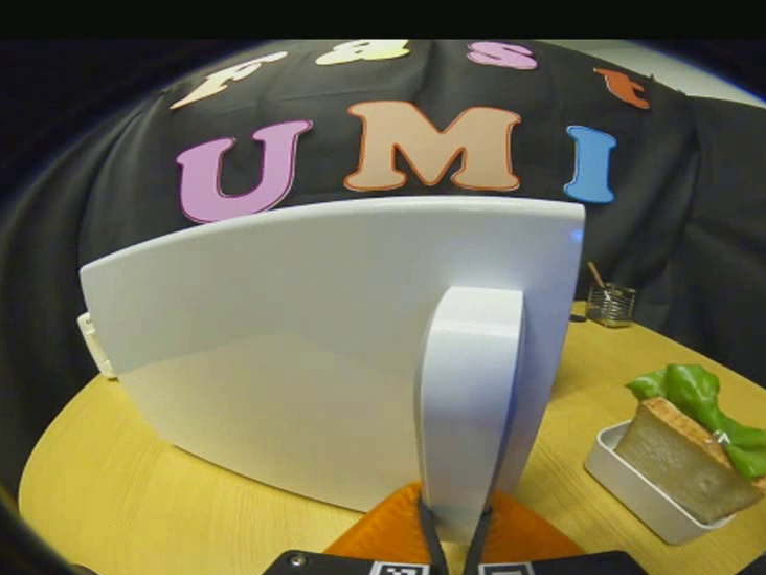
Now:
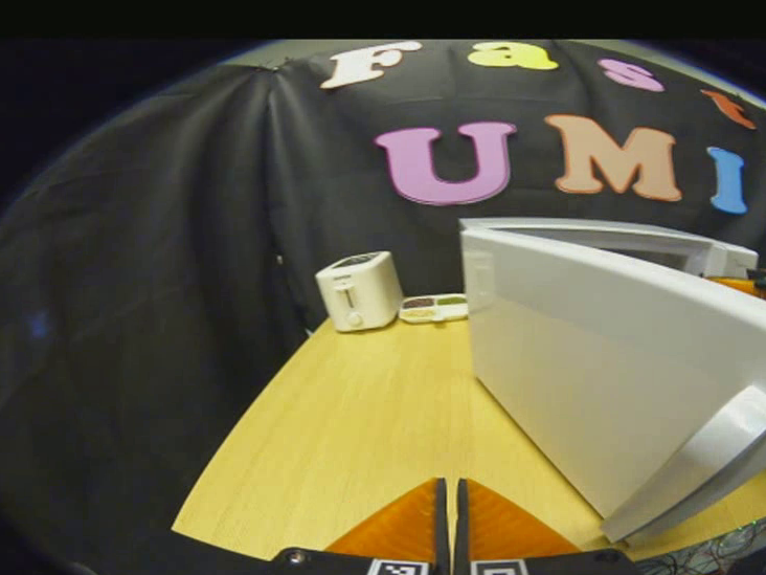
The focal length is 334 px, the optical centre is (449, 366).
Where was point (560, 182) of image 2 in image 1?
[350, 180]
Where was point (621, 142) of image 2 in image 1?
[442, 126]
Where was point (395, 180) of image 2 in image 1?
[182, 200]
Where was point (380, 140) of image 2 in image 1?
[180, 158]
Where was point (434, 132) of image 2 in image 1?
[229, 141]
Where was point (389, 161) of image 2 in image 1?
[182, 180]
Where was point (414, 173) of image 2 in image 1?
[202, 189]
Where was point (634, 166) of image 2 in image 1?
[454, 151]
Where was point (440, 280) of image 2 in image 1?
hidden
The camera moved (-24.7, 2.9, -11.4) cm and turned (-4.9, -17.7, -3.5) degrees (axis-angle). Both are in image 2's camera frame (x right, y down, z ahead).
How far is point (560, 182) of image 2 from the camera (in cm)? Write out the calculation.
Same point in image 1: (350, 180)
Lens distortion: too large to triangulate
Depth by eye ≈ 63.3 cm
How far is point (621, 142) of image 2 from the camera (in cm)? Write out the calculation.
Same point in image 1: (442, 126)
Lens distortion: too large to triangulate
Depth by eye ≈ 54.4 cm
